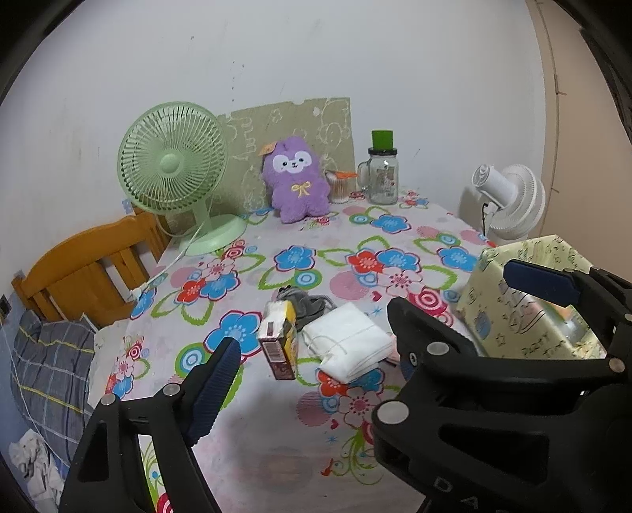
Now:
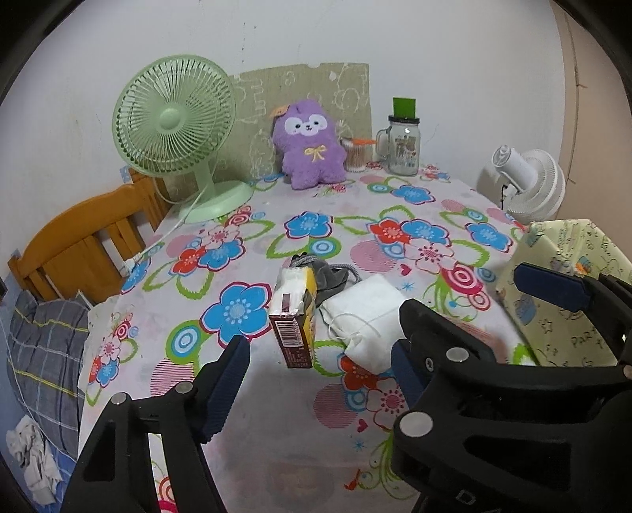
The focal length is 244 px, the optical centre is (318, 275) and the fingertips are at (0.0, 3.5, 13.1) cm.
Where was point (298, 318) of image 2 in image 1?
[280, 340]
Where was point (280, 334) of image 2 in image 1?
[267, 353]
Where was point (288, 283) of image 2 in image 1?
[272, 314]
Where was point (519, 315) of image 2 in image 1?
[478, 331]
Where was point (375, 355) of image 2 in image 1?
[344, 368]
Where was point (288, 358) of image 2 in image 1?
[275, 372]
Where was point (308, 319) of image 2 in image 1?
[289, 341]
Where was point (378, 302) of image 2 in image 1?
[347, 326]
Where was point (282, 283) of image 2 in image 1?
[267, 314]
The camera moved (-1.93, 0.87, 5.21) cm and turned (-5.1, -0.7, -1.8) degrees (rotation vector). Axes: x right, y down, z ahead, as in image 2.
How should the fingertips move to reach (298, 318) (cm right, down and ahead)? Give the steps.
Match in image 1: (280, 340)
Lens distortion: too large to triangulate
Estimated depth ≈ 15.5 cm
Right of the camera = (x - centre x) · depth / focal length = (298 - 318) · 15.5 / 244 = -1.3 cm
Down from the camera = (y - centre y) · depth / focal length = (318 - 275) · 15.5 / 244 = 2.7 cm
From the fingertips = (right, down, depth) - fingertips = (-1.3, 2.7, 15.5) - (0.0, 3.5, 13.1) = (-1.3, -0.8, 2.4) cm
Between the fingers? no
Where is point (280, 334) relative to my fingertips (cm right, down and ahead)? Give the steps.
Match in image 1: (267, 353)
Lens distortion: too large to triangulate
Estimated depth ≈ 16.2 cm
Right of the camera = (x - centre x) · depth / focal length = (280 - 318) · 16.2 / 244 = -2.5 cm
Down from the camera = (y - centre y) · depth / focal length = (334 - 275) · 16.2 / 244 = 3.9 cm
From the fingertips = (right, down, depth) - fingertips = (-2.5, 3.9, 16.2) - (0.0, 3.5, 13.1) = (-2.5, 0.4, 3.1) cm
Between the fingers? no
